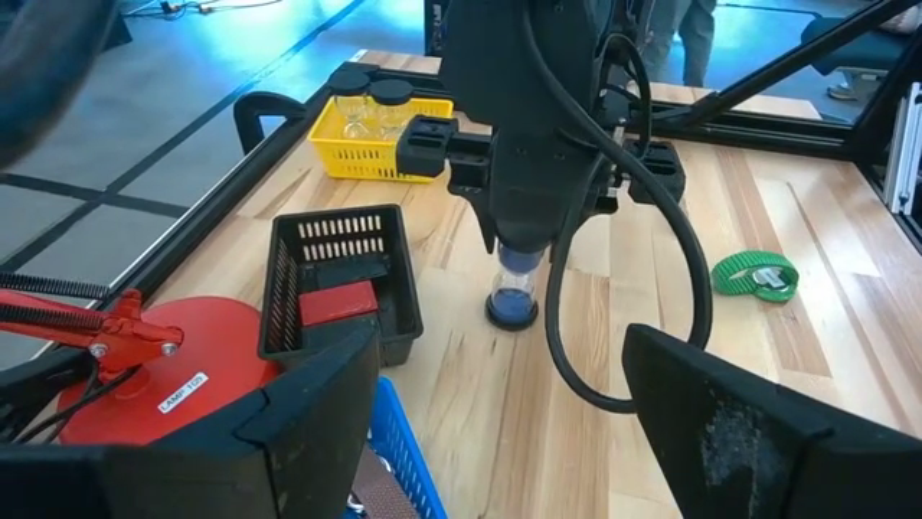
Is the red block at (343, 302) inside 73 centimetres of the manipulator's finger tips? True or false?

True

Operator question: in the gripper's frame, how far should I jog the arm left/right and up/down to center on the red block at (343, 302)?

Left 11.2 centimetres, down 10.9 centimetres

